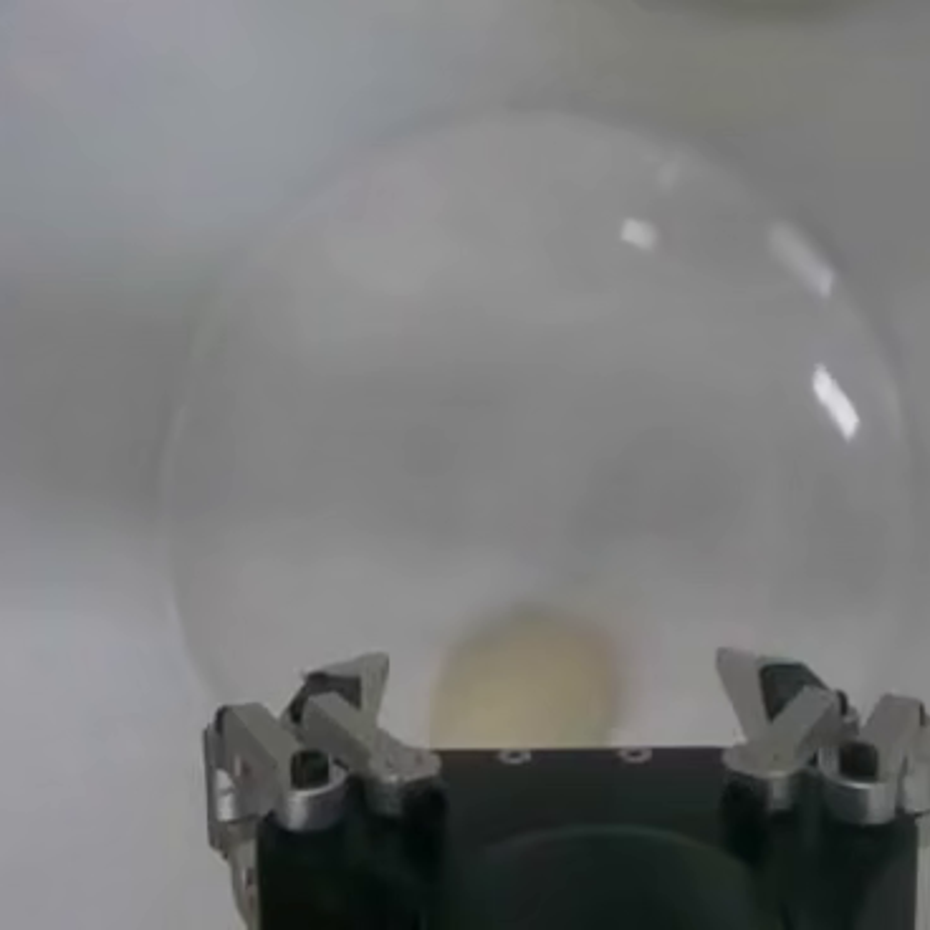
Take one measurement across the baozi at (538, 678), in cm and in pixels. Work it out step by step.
Real size ≈ 7.9 cm
Edge pixels: (438, 678), (620, 678)
Size in pixels = 620 − 438 = 182 px
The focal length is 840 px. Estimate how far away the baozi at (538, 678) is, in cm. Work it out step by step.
Depth = focal length × real size / size in pixels = 840 × 7.9 / 182 = 36.5 cm
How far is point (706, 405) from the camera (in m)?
0.368
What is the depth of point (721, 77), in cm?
37.4
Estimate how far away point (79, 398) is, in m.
0.322
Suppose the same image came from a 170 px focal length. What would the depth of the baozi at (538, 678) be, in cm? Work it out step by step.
Depth = focal length × real size / size in pixels = 170 × 7.9 / 182 = 7.4 cm
